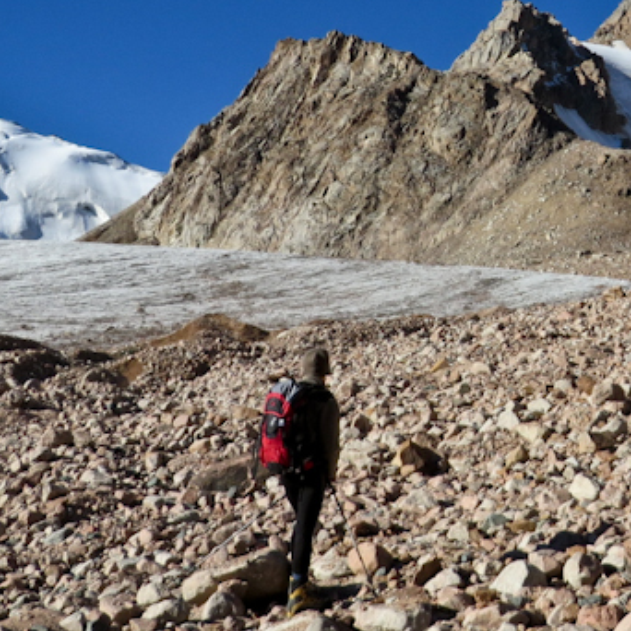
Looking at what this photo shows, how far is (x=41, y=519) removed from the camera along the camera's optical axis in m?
7.68

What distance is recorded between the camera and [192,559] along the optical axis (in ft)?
21.9

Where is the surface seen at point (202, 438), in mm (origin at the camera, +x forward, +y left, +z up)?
(9237, 1084, -1185)

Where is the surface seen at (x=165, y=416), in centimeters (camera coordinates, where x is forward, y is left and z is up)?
(1014, 158, -106)

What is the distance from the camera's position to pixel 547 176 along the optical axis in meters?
62.2

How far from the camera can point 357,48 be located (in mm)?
77511

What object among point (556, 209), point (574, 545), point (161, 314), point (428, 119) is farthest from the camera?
point (428, 119)

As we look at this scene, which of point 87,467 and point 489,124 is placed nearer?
point 87,467

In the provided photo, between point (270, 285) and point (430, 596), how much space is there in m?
24.3

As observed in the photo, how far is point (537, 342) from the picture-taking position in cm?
1082

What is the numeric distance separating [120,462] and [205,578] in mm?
3116

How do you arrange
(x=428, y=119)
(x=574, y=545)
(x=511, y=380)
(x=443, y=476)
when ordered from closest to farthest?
(x=574, y=545) < (x=443, y=476) < (x=511, y=380) < (x=428, y=119)

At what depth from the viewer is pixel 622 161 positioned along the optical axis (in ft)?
196

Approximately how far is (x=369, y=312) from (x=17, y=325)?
898 cm

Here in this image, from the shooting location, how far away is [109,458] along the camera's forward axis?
29.4ft

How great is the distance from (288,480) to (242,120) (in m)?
76.1

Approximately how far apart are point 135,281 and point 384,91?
159 ft

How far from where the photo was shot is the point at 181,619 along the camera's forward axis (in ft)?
19.1

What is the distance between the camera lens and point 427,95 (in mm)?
72659

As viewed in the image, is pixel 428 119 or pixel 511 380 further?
pixel 428 119

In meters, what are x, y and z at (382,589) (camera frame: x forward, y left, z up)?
(5.77, -0.43, -1.68)

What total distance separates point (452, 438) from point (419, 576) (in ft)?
8.46

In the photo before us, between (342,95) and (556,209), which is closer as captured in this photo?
(556,209)
